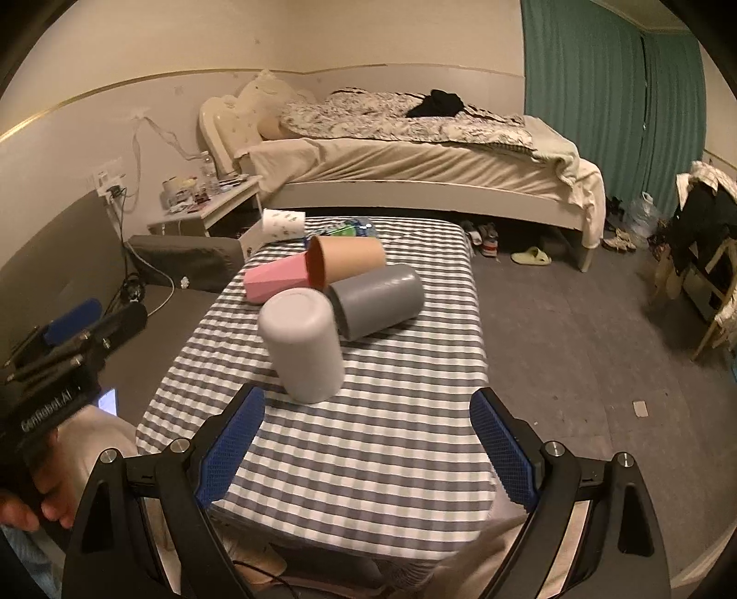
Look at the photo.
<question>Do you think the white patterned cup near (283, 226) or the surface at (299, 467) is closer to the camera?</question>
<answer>Should be the surface at (299, 467).</answer>
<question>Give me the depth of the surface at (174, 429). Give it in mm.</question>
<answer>It's roughly 247 millimetres from the lens.</answer>
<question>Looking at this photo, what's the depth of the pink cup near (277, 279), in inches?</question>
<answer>Looks like 14.4 inches.</answer>
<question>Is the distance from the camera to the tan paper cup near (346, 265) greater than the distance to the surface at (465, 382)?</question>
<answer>Yes.</answer>
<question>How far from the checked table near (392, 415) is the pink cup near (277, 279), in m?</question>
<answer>Around 0.228 metres.</answer>
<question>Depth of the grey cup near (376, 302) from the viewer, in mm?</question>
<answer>Maybe 310 millimetres.</answer>
